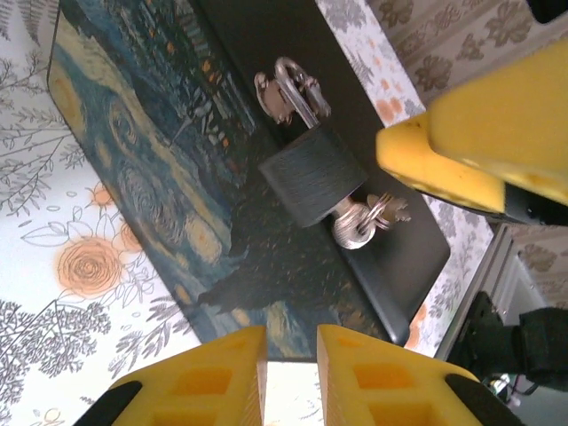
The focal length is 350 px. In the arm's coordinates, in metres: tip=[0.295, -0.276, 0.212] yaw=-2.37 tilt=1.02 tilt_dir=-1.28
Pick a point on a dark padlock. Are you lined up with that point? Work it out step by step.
Dark padlock: pixel (311, 173)
Spot straight below the gripper: (126, 354)
Error right in the image ≈ 0.011 m
Error up in the image ≈ 0.057 m
Image right, in the arm's axes = (cos(yaw), sin(yaw)) = (cos(-2.37), sin(-2.37)) = (-0.717, -0.697)
Image up, in the arm's axes = (-sin(yaw), cos(yaw)) = (0.697, -0.717)
Move = error right × image right + error up × image up = 0.011 × (-0.717, -0.697) + 0.057 × (0.697, -0.717) = (0.032, -0.049) m
Target = tip + move = (0.295, -0.276) + (0.032, -0.049) = (0.327, -0.325) m
Distance to move = √(0.032² + (-0.049)²) = 0.059 m
Lined up (within 0.02 m)? 0.059 ≥ 0.02, so no
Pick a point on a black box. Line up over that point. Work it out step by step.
Black box: pixel (265, 35)
Spot straight below the gripper: (126, 354)
Error right in the image ≈ -0.003 m
Error up in the image ≈ 0.126 m
Image right, in the arm's axes = (cos(yaw), sin(yaw)) = (cos(-2.37), sin(-2.37)) = (-0.717, -0.697)
Image up, in the arm's axes = (-sin(yaw), cos(yaw)) = (0.697, -0.717)
Move = error right × image right + error up × image up = -0.003 × (-0.717, -0.697) + 0.126 × (0.697, -0.717) = (0.090, -0.088) m
Target = tip + move = (0.295, -0.276) + (0.090, -0.088) = (0.385, -0.364) m
Distance to move = √(0.090² + (-0.088)²) = 0.126 m
Lined up to begin with (within 0.02 m)? 0.126 ≥ 0.02, so no
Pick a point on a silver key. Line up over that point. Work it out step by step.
Silver key: pixel (358, 222)
Spot straight below the gripper: (126, 354)
Error right in the image ≈ 0.034 m
Error up in the image ≈ 0.044 m
Image right, in the arm's axes = (cos(yaw), sin(yaw)) = (cos(-2.37), sin(-2.37)) = (-0.717, -0.697)
Image up, in the arm's axes = (-sin(yaw), cos(yaw)) = (0.697, -0.717)
Move = error right × image right + error up × image up = 0.034 × (-0.717, -0.697) + 0.044 × (0.697, -0.717) = (0.006, -0.055) m
Target = tip + move = (0.295, -0.276) + (0.006, -0.055) = (0.301, -0.331) m
Distance to move = √(0.006² + (-0.055)²) = 0.055 m
Lined up to begin with (within 0.02 m)? 0.055 ≥ 0.02, so no
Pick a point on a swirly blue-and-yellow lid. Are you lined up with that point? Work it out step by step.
Swirly blue-and-yellow lid: pixel (142, 169)
Spot straight below the gripper: (126, 354)
Error right in the image ≈ -0.023 m (measured parallel to the ground, though from here the point appears right of the landing spot)
Error up in the image ≈ 0.104 m
Image right, in the arm's axes = (cos(yaw), sin(yaw)) = (cos(-2.37), sin(-2.37)) = (-0.717, -0.697)
Image up, in the arm's axes = (-sin(yaw), cos(yaw)) = (0.697, -0.717)
Move = error right × image right + error up × image up = -0.023 × (-0.717, -0.697) + 0.104 × (0.697, -0.717) = (0.089, -0.059) m
Target = tip + move = (0.295, -0.276) + (0.089, -0.059) = (0.384, -0.335) m
Distance to move = √(0.089² + (-0.059)²) = 0.107 m
Lined up (within 0.02 m)? 0.107 ≥ 0.02, so no
